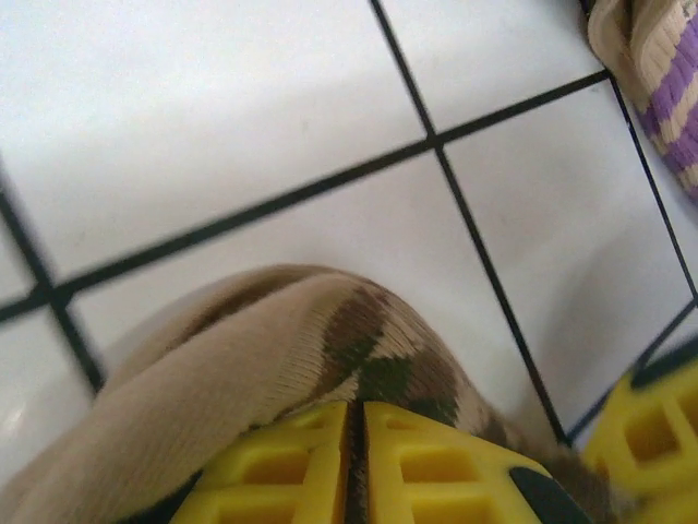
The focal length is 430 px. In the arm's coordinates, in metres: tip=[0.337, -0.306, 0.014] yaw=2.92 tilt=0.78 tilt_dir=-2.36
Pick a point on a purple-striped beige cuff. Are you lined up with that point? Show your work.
Purple-striped beige cuff: pixel (660, 87)
Spot straight below the gripper: (338, 416)
Error right in the image ≈ 0.127 m
Error up in the image ≈ 0.111 m
Image right, in the arm's axes = (cos(yaw), sin(yaw)) = (cos(2.92), sin(2.92)) = (-0.976, 0.220)
Image up, in the arm's axes = (-sin(yaw), cos(yaw)) = (-0.220, -0.976)
Move = error right × image right + error up × image up = 0.127 × (-0.976, 0.220) + 0.111 × (-0.220, -0.976) = (-0.148, -0.080) m
Goal = tip + move = (0.337, -0.306) + (-0.148, -0.080) = (0.189, -0.386) m
Length of the move = √((-0.148)² + (-0.080)²) = 0.168 m
Lined up (within 0.02 m)? 0.168 ≥ 0.02, so no
